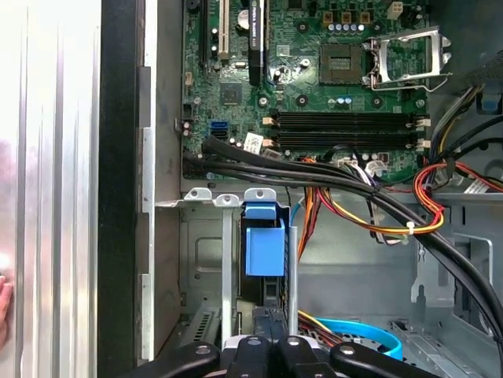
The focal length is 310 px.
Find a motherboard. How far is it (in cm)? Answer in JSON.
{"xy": [280, 83], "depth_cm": 31.3}
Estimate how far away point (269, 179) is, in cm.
24.3
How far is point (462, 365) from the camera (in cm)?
25.1
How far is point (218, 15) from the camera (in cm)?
31.1
